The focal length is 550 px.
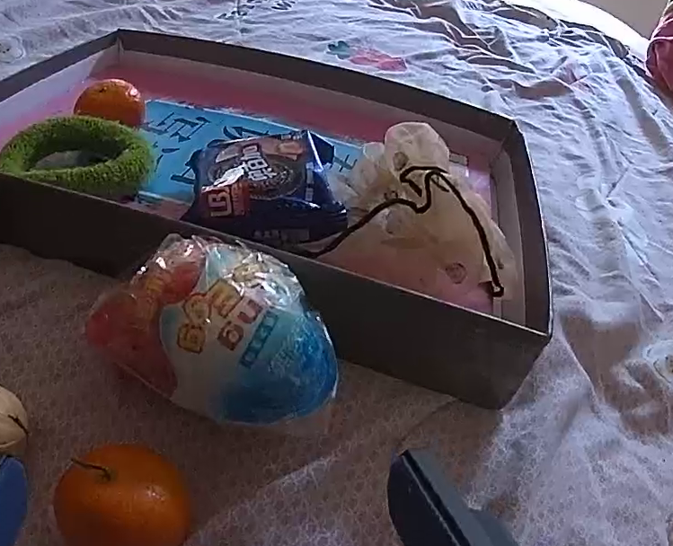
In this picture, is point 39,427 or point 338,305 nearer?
point 39,427

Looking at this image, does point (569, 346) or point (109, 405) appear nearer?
point (109, 405)

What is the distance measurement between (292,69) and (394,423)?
275mm

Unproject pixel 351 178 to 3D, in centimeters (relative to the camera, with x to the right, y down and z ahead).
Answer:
(0.7, -4.1, 24.1)

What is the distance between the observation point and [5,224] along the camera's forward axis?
0.20 meters

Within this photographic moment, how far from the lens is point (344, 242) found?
8.14 inches

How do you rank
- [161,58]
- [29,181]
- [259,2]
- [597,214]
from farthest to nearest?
[259,2] > [161,58] > [597,214] > [29,181]

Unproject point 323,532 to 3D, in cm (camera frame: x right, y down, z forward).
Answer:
(-0.1, 7.5, 14.8)

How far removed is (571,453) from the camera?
0.624ft

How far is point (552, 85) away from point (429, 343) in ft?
1.53

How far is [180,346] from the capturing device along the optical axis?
144 mm

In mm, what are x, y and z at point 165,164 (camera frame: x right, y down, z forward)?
(-87, -57, 273)

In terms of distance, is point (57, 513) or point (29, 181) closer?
point (57, 513)

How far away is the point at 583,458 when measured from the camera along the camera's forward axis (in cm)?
19.2

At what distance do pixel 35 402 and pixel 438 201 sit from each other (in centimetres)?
16.0

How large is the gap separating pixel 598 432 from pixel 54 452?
20.8 centimetres

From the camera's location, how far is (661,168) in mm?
459

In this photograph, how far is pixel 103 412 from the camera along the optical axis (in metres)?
0.16

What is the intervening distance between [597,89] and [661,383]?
47.1 cm

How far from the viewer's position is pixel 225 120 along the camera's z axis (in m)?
0.33

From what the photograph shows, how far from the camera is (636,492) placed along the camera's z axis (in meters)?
0.18

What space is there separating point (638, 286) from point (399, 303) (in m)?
0.20

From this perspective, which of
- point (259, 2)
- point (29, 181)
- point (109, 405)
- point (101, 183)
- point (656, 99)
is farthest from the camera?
point (656, 99)
